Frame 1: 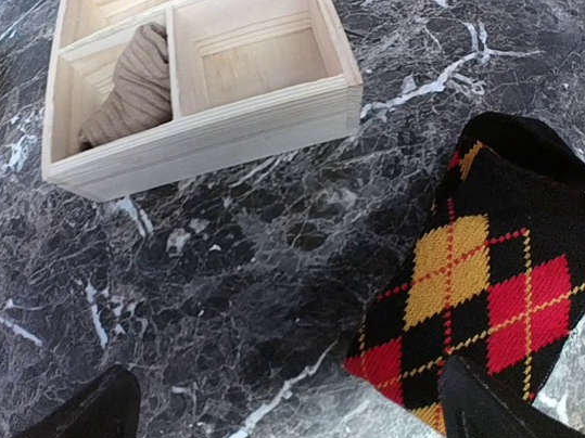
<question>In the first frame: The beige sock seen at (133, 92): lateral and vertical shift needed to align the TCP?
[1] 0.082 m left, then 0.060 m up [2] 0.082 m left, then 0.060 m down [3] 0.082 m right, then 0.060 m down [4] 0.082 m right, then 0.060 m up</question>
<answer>[1]</answer>
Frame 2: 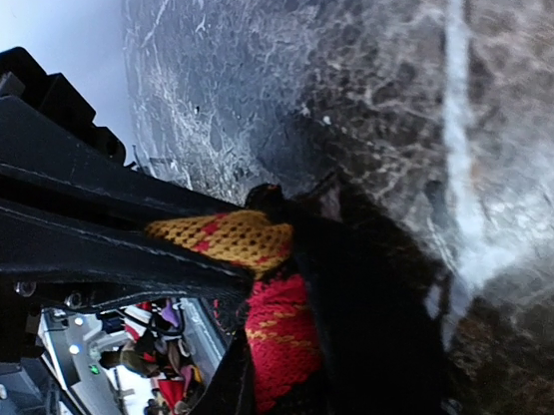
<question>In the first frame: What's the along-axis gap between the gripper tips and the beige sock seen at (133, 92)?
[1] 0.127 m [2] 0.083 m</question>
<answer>[1]</answer>
